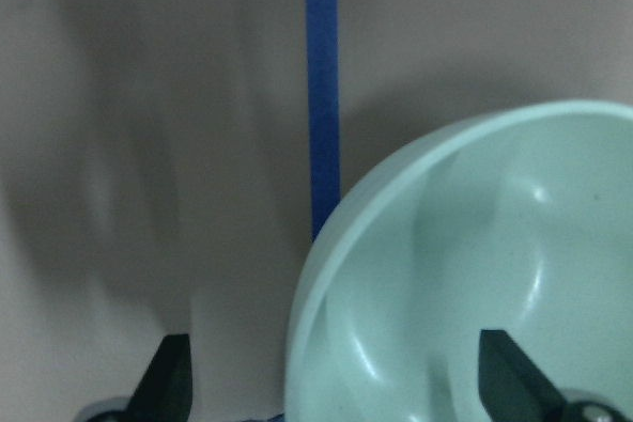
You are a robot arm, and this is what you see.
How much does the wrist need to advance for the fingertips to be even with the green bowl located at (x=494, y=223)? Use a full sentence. Along the tool axis, the green bowl located at (x=494, y=223) sits beyond the tool tip by 1.5 cm.
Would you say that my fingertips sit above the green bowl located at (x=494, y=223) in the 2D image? No.
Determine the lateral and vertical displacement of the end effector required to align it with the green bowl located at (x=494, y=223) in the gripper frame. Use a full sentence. To center the green bowl located at (x=494, y=223) on the tool axis, the gripper moves 5.6 cm right and 3.7 cm up.
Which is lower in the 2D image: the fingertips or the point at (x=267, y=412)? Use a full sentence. The point at (x=267, y=412) is lower in the 2D image.
